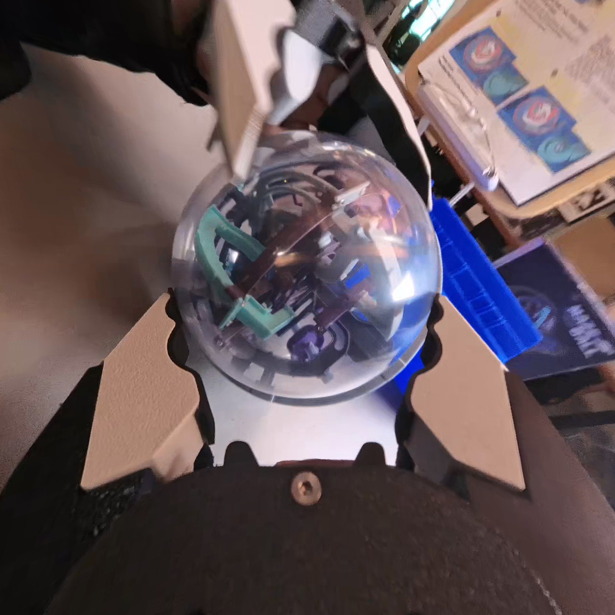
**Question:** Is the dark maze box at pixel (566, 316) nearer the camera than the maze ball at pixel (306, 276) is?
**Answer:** no

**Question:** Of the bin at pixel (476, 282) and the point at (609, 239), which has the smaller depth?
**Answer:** bin at pixel (476, 282)

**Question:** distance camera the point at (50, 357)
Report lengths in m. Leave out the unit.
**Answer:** 0.14

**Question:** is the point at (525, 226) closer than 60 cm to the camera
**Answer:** no

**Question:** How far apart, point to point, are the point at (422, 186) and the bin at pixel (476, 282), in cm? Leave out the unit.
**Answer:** 29

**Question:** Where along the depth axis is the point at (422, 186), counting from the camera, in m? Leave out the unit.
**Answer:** 0.16

